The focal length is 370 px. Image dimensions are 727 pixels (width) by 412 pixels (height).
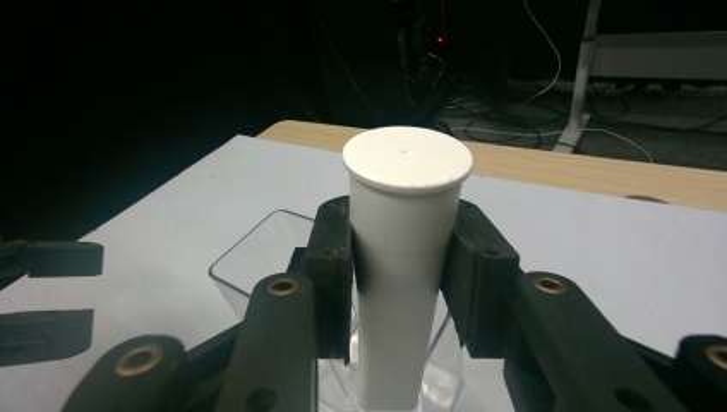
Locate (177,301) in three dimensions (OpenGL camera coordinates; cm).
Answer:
(-16.8, -8.7, -33.6)

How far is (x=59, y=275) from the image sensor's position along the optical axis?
25.5 centimetres

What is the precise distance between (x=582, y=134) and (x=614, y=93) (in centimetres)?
41.2

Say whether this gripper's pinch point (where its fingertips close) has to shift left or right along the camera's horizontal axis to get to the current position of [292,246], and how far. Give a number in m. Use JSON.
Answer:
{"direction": "left", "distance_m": 0.054}

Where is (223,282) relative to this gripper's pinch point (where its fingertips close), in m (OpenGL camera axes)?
(-0.082, -0.034, -0.083)

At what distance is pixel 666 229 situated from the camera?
291 millimetres

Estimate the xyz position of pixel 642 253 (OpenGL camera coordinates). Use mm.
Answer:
(211, -36, -279)

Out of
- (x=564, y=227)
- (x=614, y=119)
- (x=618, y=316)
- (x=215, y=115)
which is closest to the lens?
(x=618, y=316)

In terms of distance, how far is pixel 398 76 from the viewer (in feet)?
4.831

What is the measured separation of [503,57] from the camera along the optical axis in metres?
1.381

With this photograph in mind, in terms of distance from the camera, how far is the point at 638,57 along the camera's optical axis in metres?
1.240

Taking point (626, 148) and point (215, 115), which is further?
point (626, 148)

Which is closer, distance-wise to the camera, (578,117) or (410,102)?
(578,117)

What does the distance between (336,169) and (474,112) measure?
1.516 meters

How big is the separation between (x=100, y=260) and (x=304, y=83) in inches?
51.76

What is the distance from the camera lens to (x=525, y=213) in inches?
13.22

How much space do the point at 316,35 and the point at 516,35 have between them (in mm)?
898

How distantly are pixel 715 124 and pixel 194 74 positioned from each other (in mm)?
1785

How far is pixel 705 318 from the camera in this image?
0.233 meters

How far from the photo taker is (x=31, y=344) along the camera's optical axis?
172 mm

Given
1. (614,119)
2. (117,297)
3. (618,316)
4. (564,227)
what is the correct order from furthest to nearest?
(614,119) → (117,297) → (564,227) → (618,316)

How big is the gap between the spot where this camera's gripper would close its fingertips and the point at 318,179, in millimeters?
346

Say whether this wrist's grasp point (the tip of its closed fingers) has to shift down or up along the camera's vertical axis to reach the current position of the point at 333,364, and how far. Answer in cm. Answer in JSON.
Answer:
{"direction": "down", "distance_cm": 6.7}

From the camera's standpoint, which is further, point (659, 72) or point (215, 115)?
point (659, 72)

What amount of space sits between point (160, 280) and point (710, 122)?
185.3 centimetres

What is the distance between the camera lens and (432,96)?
5.813 ft

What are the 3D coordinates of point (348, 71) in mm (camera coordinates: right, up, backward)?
(-55, 531, -1477)
